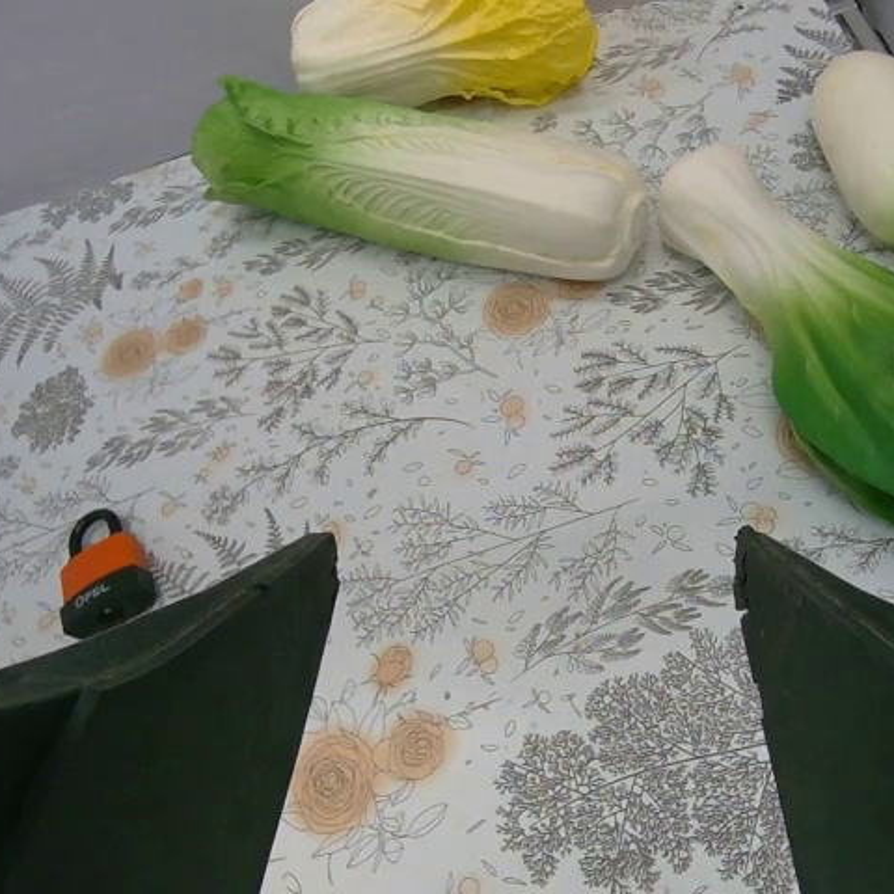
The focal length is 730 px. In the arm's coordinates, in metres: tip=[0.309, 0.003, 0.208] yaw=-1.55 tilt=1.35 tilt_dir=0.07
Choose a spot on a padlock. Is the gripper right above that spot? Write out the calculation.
Padlock: at (107, 585)
Where the gripper would land: (636, 699)
Gap right in the picture ≈ -0.267 m
Gap up in the picture ≈ 0.060 m
Picture right, in the arm's axes = (cos(yaw), sin(yaw)) = (cos(-1.55), sin(-1.55)) = (0.021, -1.000)
Picture up, in the arm's axes = (-sin(yaw), cos(yaw)) = (1.000, 0.021)
Move = gap right × picture right + gap up × picture up = -0.267 × (0.021, -1.000) + 0.060 × (1.000, 0.021) = (0.054, 0.268) m
Goal = tip + move = (0.309, 0.003) + (0.054, 0.268) = (0.363, 0.271) m
Distance to move = √(0.054² + 0.268²) = 0.273 m
Lined up (within 0.02 m)? 0.273 ≥ 0.02, so no
